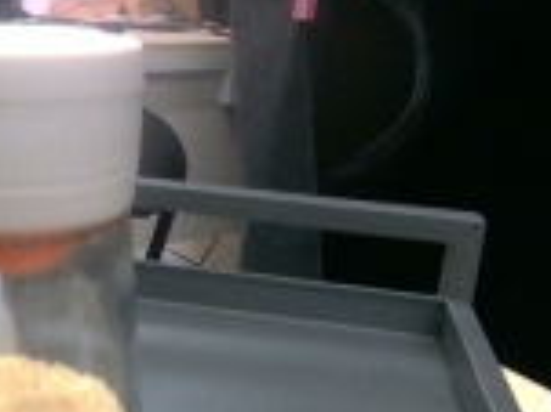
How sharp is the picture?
Rather soft and blurry

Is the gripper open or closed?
Can't tell; no gripper fingers are clearly visible

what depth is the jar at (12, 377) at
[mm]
167 millimeters

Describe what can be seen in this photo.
A clear container with a white top stands at the left edge, with something tan and crumbly-looking in its lower part. Beside it is a grey tray-like surface with a raised rim and a rail along the back. Behind them are a pale surface with clutter on it, part of a dark chair-like object and a large black area on the right.

